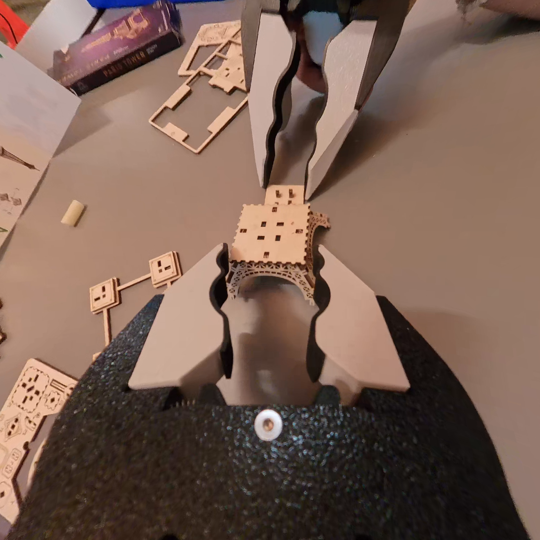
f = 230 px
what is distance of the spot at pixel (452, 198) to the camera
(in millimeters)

163 millimeters

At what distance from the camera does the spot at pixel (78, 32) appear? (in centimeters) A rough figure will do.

37 centimeters

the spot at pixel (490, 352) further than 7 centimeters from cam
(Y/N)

Y

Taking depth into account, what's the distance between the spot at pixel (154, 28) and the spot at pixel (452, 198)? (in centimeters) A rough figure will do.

40 centimeters

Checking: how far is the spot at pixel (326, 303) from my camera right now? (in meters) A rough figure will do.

0.10 meters

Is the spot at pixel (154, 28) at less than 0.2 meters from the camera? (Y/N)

N

